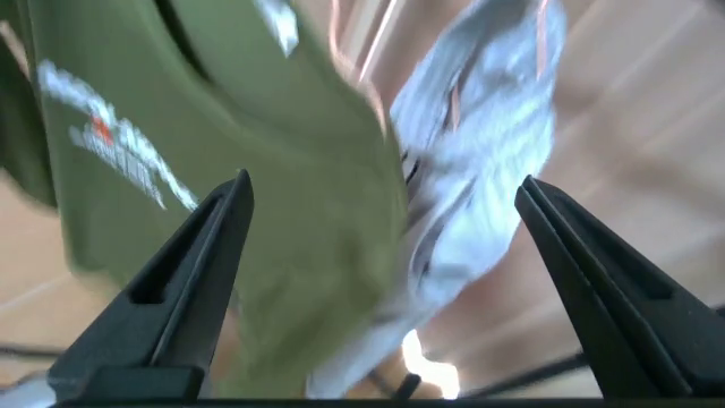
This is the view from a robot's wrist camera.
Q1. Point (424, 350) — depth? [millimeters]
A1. 1244 mm

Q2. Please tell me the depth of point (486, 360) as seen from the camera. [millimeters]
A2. 1070 mm

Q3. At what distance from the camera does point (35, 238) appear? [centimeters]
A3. 105.0 cm

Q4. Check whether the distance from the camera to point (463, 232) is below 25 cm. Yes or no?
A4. No

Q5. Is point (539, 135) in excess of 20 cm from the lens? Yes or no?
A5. Yes

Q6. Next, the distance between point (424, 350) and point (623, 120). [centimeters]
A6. 92.8 cm

